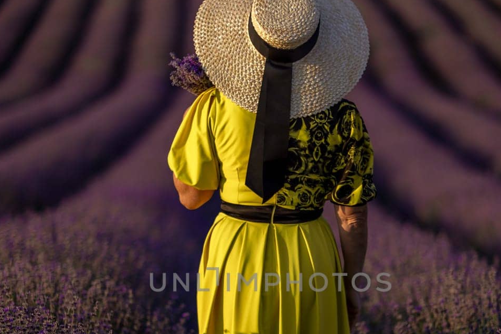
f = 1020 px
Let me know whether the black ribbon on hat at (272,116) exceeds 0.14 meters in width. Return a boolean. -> False
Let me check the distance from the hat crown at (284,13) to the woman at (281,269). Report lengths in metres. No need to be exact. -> 0.7 meters.
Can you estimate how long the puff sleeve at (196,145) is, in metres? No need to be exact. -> 0.3 meters.
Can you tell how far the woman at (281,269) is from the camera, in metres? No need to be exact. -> 2.9 meters.
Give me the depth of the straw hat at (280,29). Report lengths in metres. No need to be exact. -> 2.6 meters.
